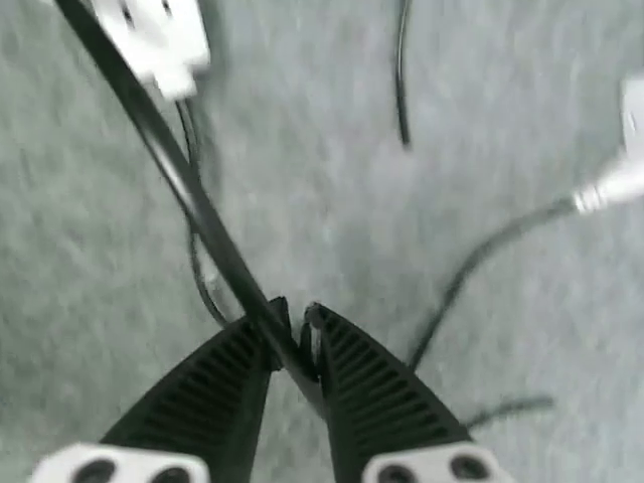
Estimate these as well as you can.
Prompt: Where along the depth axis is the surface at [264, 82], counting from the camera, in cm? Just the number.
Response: 17.0

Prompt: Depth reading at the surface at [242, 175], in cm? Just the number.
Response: 18.2

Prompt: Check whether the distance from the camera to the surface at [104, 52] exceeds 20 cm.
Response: no

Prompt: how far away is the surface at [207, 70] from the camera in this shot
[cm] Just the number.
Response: 16.4

